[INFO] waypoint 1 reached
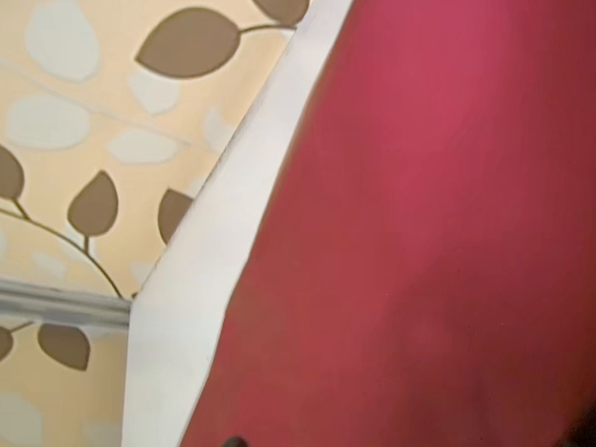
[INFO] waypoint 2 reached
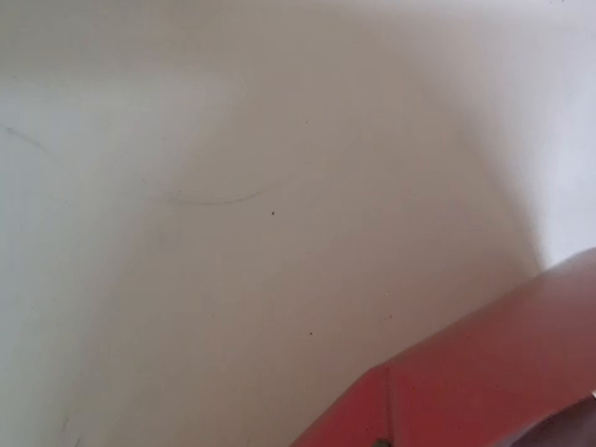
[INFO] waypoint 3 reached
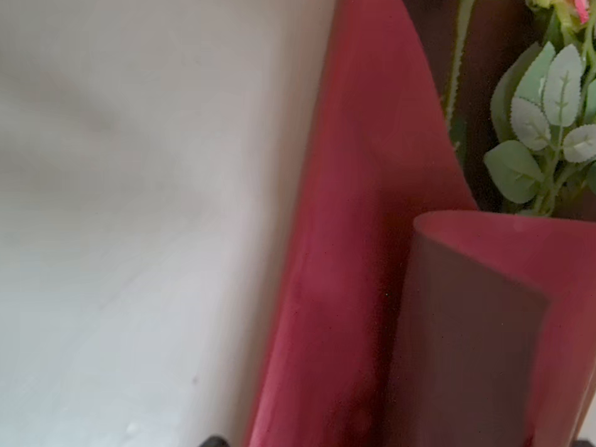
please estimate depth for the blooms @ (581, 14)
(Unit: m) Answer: About 0.192 m
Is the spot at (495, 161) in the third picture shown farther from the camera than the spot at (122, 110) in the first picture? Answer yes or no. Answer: No
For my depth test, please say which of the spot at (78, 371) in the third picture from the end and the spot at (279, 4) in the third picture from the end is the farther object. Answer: The spot at (78, 371) in the third picture from the end
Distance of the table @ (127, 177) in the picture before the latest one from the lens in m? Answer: About 0.248 m
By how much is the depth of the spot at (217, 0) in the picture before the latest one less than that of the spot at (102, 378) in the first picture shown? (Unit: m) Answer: 0.396 m
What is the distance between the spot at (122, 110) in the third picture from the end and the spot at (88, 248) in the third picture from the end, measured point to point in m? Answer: About 0.249 m
